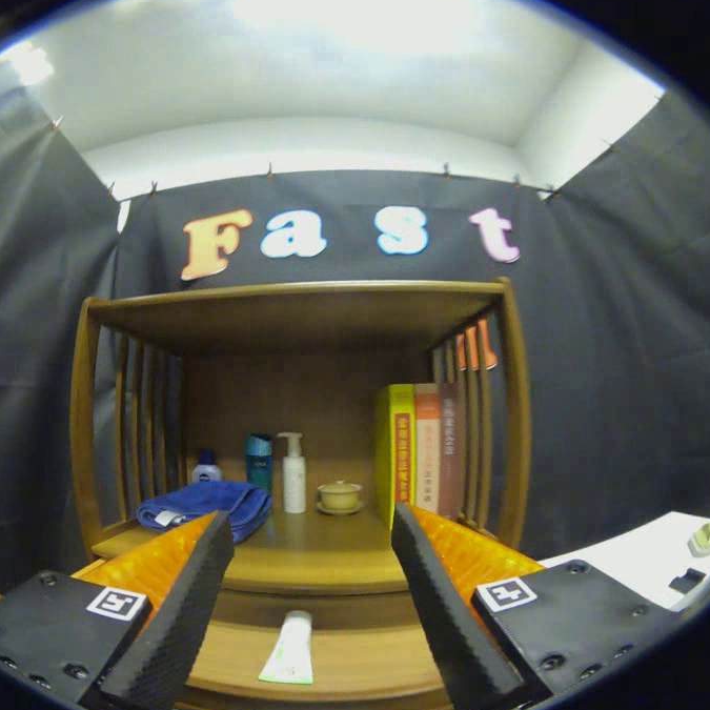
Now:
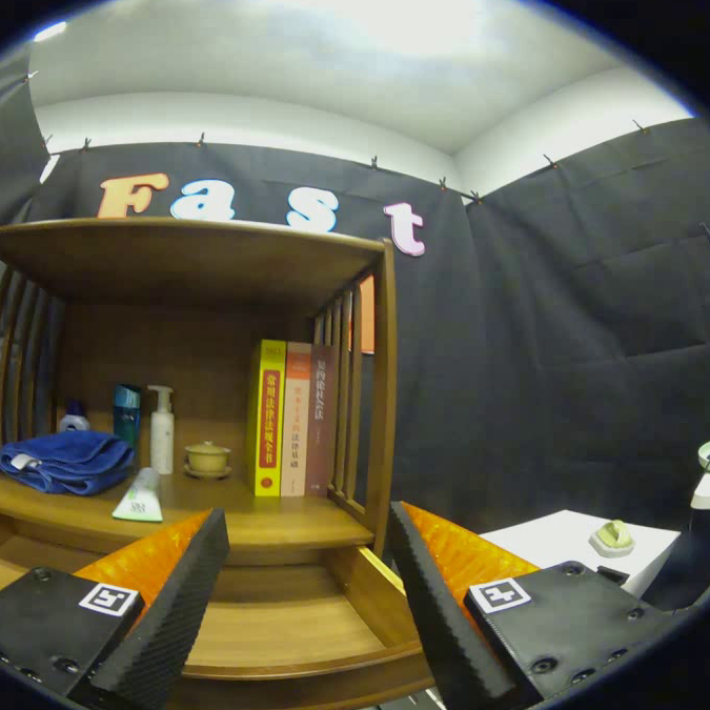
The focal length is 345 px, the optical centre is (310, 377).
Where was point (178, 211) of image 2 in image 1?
[269, 249]
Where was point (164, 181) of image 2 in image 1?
[247, 218]
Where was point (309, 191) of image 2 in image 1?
[394, 211]
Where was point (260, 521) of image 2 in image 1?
hidden
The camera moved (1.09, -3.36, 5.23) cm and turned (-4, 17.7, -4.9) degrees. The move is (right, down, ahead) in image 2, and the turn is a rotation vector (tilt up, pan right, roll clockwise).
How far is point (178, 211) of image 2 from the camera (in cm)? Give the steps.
In image 1: (269, 249)
Lens distortion: too large to triangulate
Depth ≈ 98.8 cm
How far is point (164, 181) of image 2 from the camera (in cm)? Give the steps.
In image 1: (247, 218)
Lens distortion: too large to triangulate
Depth ≈ 98.0 cm
